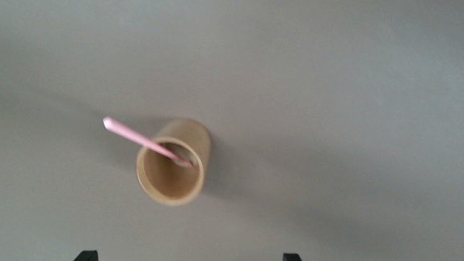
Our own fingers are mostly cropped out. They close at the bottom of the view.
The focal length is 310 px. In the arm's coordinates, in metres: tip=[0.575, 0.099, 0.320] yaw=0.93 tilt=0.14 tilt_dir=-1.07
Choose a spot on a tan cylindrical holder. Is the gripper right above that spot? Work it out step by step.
Tan cylindrical holder: at (173, 184)
Going straight down, the gripper lands at: (217, 133)
Gap right in the image ≈ -0.056 m
Gap up in the image ≈ -0.053 m
Image right, in the arm's axes = (cos(yaw), sin(yaw)) = (cos(0.93), sin(0.93)) = (0.598, 0.802)
Image up, in the arm's axes = (-sin(yaw), cos(yaw)) = (-0.802, 0.598)
Move = gap right · image right + gap up · image up = -0.056 · (0.598, 0.802) + (-0.053) · (-0.802, 0.598) = (0.009, -0.077) m
Target = tip + move = (0.575, 0.099) + (0.009, -0.077) = (0.584, 0.022) m
Distance to move = √(0.009² + (-0.077)²) = 0.078 m
Lined up (within 0.02 m)? 0.078 ≥ 0.02, so no
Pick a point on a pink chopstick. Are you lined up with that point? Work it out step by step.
Pink chopstick: at (111, 124)
Going straight down, the gripper lands at: (217, 133)
Gap right in the image ≈ -0.082 m
Gap up in the image ≈ 0.051 m
Image right, in the arm's axes = (cos(yaw), sin(yaw)) = (cos(0.93), sin(0.93)) = (0.598, 0.802)
Image up, in the arm's axes = (-sin(yaw), cos(yaw)) = (-0.802, 0.598)
Move = gap right · image right + gap up · image up = -0.082 · (0.598, 0.802) + 0.051 · (-0.802, 0.598) = (-0.090, -0.035) m
Target = tip + move = (0.575, 0.099) + (-0.090, -0.035) = (0.485, 0.064) m
Distance to move = √((-0.090)² + (-0.035)²) = 0.097 m
Lined up (within 0.02 m)? 0.097 ≥ 0.02, so no
